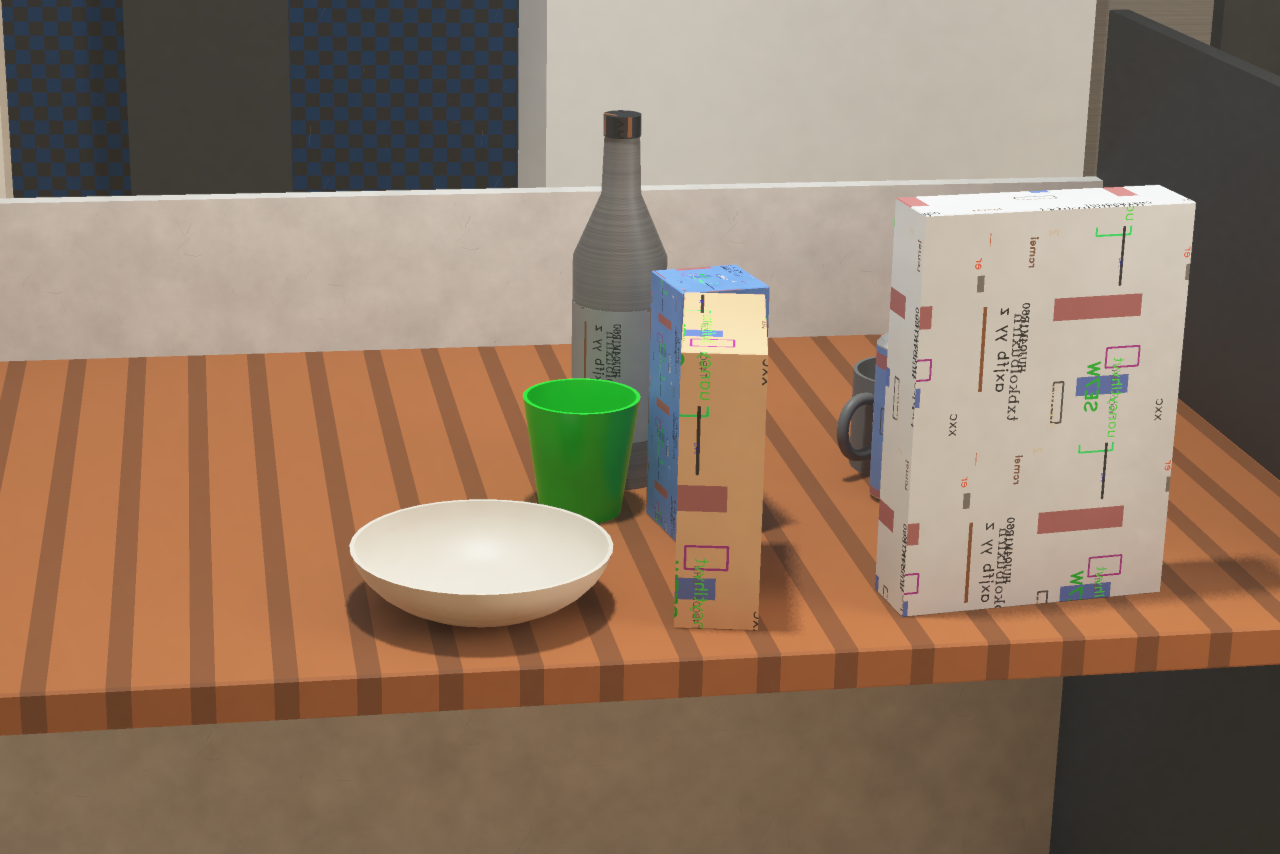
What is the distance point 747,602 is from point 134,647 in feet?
1.388

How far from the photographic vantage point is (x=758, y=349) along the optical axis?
168.3cm

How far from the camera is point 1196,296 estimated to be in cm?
222.0

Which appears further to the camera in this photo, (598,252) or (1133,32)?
(1133,32)

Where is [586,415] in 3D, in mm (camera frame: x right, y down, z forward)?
(-41, -9, 1888)

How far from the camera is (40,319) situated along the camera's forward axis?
2301mm

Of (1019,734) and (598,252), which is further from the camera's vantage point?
(1019,734)

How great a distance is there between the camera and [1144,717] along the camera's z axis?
238.3cm

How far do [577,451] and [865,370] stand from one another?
307 mm

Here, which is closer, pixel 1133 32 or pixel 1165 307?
pixel 1165 307

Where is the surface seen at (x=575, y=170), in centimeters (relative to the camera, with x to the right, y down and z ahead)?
(-10.1, -40.2, 388.0)

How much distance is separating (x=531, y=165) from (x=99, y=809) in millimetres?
1805

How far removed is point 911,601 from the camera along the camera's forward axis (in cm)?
176.3

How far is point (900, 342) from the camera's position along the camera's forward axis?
173.2 cm

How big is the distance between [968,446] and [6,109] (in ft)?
7.418

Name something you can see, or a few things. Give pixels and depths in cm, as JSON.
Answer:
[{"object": "box", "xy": [1031, 396], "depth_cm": 173.9}, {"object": "bowl", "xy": [481, 560], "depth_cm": 182.8}]

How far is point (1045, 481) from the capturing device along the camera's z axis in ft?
5.785

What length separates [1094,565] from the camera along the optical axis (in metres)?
1.797
